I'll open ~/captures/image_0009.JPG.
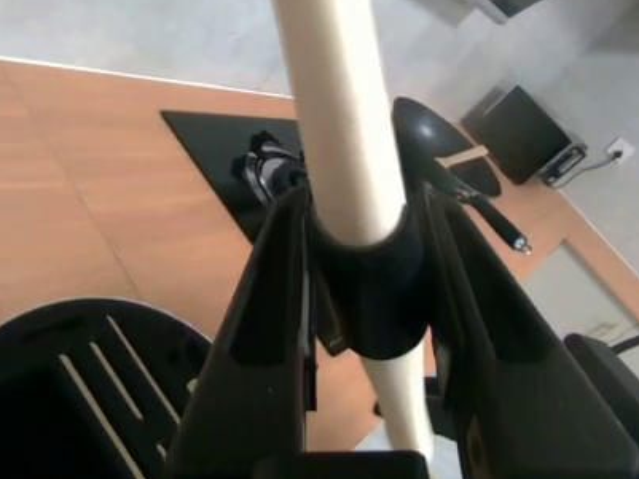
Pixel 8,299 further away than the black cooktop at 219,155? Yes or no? No
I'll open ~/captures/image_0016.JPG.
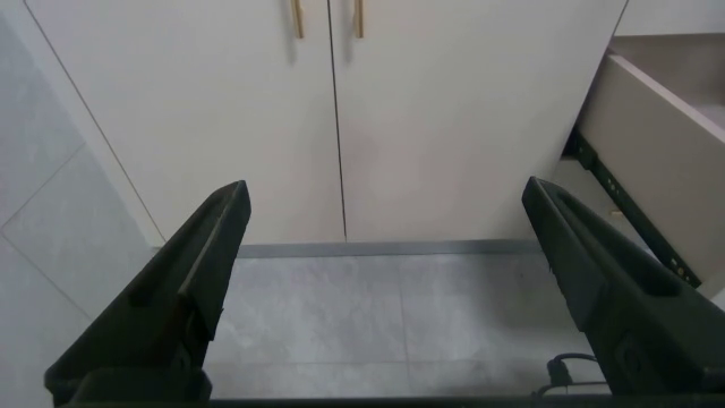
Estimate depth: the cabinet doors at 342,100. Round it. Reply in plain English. The distance between the lens and the cabinet doors at 342,100 is 61 centimetres.
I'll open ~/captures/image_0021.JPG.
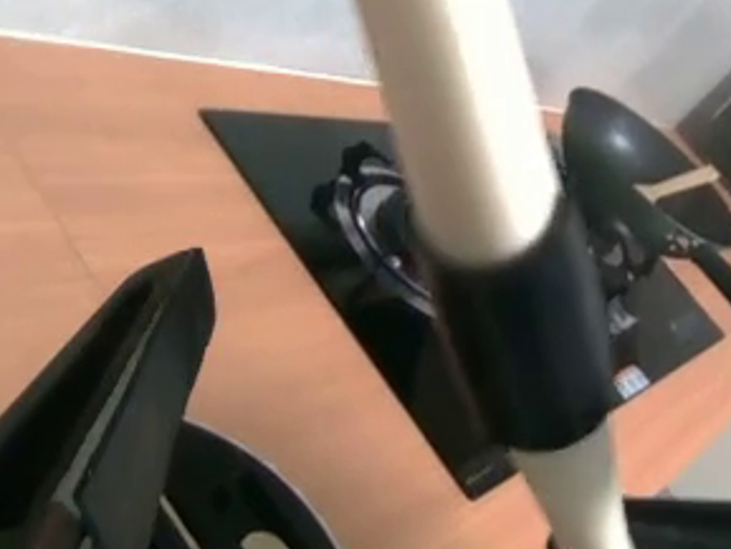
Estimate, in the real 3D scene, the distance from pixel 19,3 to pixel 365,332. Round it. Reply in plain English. Going straight from pixel 19,3 to pixel 365,332 covers 38 centimetres.
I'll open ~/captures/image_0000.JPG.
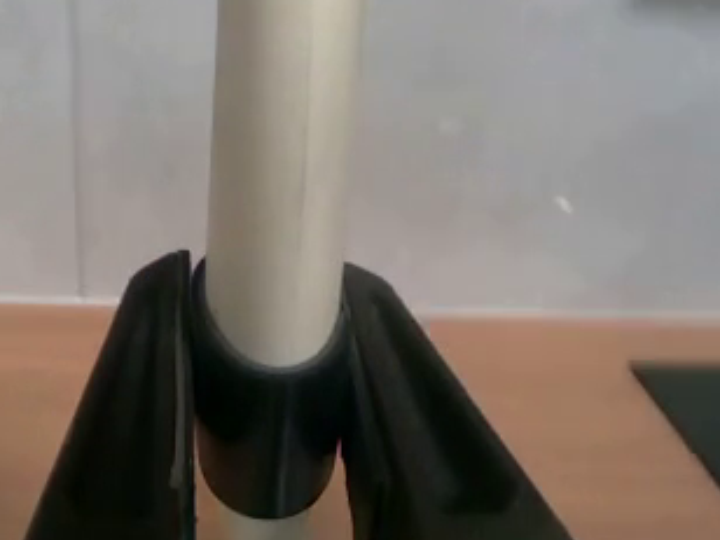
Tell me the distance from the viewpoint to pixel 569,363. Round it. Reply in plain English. Pixel 569,363 sits 79 centimetres from the camera.
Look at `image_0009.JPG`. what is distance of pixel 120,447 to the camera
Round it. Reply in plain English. Relative to the camera, pixel 120,447 sits at a depth of 20 centimetres.
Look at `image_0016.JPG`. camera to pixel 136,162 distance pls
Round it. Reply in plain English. The picture puts pixel 136,162 at a depth of 67 centimetres.
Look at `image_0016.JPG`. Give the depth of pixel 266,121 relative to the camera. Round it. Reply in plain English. Pixel 266,121 appears at a camera distance of 63 centimetres.
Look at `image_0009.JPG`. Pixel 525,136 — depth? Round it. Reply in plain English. Pixel 525,136 sits 163 centimetres from the camera.
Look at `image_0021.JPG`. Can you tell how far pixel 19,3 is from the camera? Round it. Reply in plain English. Pixel 19,3 has a depth from the camera of 70 centimetres.
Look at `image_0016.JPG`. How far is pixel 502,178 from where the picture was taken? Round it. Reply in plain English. The depth of pixel 502,178 is 74 centimetres.
